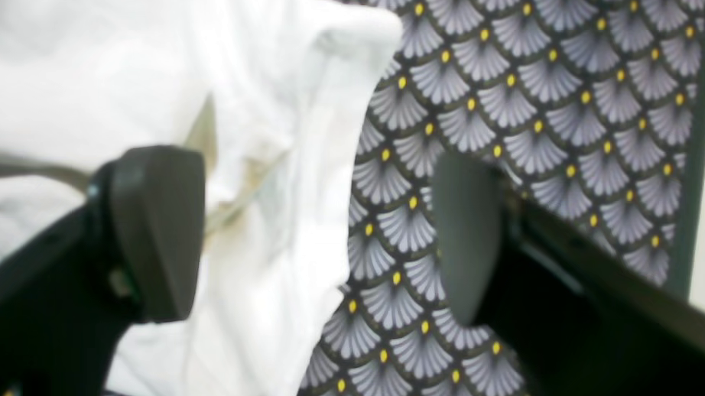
Estimate how far from the lens the T-shirt at pixel (255, 162) is. In centimeters, please. Answer: 20.0 centimetres
Need depth of the point at (696, 70) from the camera. In centimeters, please. Answer: 25.4 centimetres
How far would I have to move to get from the point at (475, 371) to the T-shirt at pixel (255, 162) in a straight line, in centimeters? Answer: 15.6 centimetres
Depth of the point at (424, 288) from the viewer, in centimeters? Answer: 22.1 centimetres
Depth reading at the point at (475, 371), in centimeters? Answer: 22.2 centimetres
If I'm looking through this camera, how far away is the point at (263, 313), in centimeters? Answer: 20.1 centimetres
